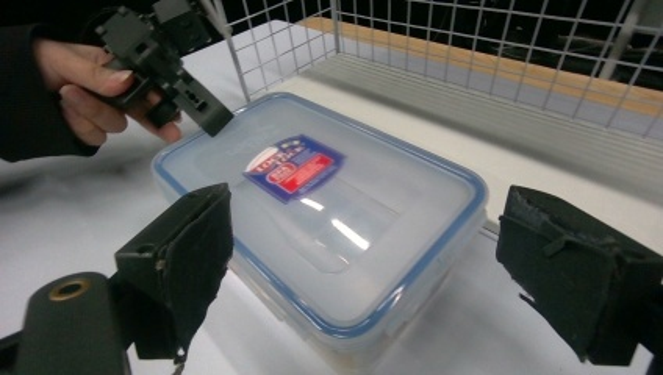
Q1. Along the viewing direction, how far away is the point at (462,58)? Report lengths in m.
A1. 0.431 m.

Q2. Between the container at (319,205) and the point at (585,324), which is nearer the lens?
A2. The point at (585,324).

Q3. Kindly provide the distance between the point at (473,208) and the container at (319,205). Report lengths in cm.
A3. 7.9 cm.

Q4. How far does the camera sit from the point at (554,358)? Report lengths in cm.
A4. 17.9 cm.

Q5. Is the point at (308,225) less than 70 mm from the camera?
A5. No.

